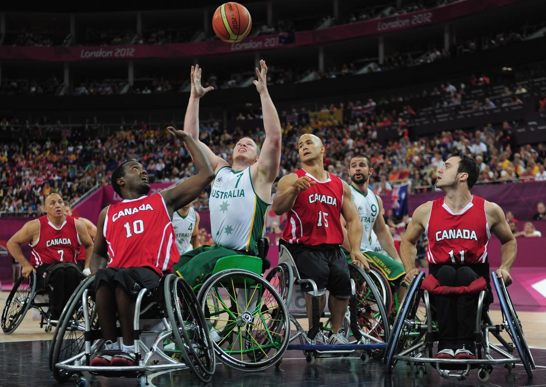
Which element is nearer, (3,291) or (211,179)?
(211,179)

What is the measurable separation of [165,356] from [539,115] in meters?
19.5

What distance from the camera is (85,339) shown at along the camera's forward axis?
462 centimetres

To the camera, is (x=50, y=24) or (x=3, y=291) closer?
(x=3, y=291)

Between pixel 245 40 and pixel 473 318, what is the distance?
31.0 meters

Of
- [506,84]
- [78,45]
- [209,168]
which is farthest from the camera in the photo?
[78,45]

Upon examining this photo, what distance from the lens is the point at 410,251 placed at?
18.9 ft

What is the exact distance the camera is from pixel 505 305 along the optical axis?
5007 mm

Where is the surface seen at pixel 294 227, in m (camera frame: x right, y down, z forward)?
(0.20, 0.31, 6.40)

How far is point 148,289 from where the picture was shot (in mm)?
4698

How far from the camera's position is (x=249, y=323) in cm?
552

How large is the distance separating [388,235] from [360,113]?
72.9 feet

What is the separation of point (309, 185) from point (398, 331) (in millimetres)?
1568

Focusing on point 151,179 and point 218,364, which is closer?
point 218,364

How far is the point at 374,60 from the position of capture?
3466 centimetres

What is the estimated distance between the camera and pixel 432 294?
5.25 meters

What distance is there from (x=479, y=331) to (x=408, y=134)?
20.7m

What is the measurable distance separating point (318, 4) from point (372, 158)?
51.4 ft

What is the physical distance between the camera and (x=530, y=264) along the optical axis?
42.9ft

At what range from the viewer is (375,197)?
7.80 m

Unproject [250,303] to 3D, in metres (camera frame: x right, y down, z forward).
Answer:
(-0.19, 0.91, 5.68)

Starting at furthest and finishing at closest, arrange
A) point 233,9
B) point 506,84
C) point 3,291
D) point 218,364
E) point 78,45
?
point 78,45, point 506,84, point 3,291, point 233,9, point 218,364

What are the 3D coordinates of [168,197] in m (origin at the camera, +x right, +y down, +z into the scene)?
(-0.80, 0.03, 5.24)
